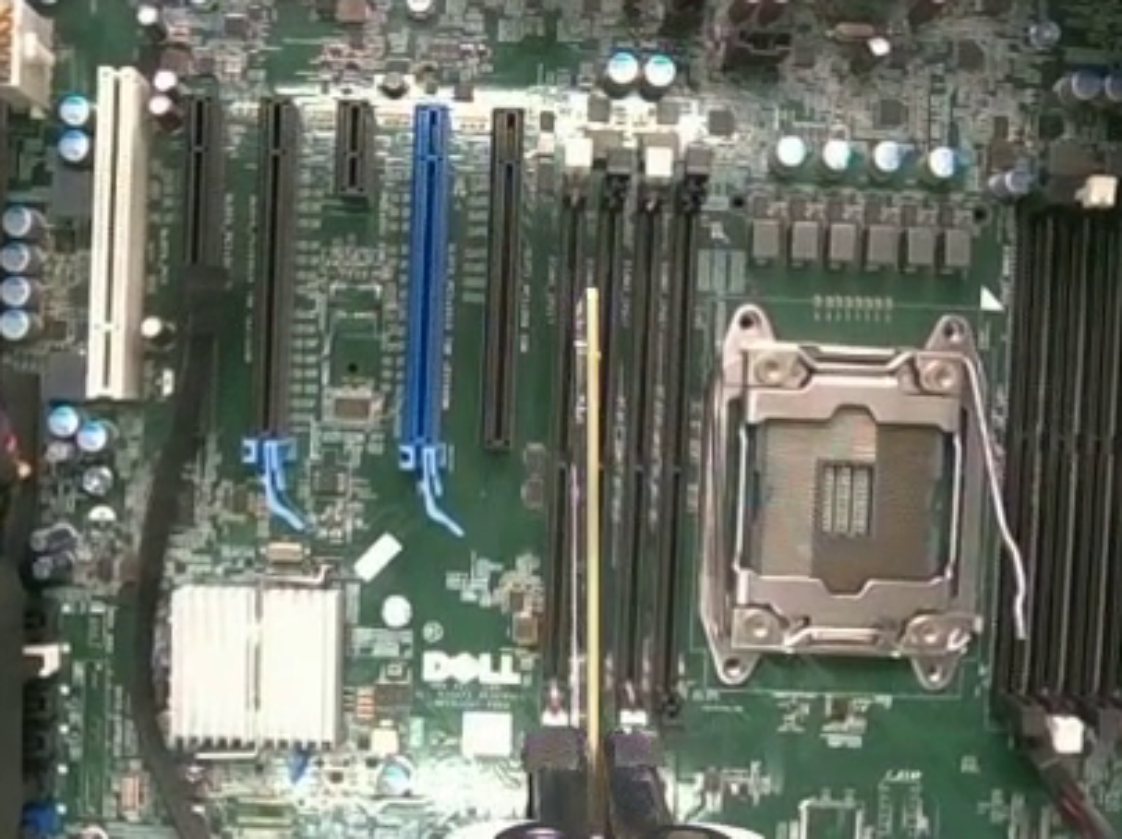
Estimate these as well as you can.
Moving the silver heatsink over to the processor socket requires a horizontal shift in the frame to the right.
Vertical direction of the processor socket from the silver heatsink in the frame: up
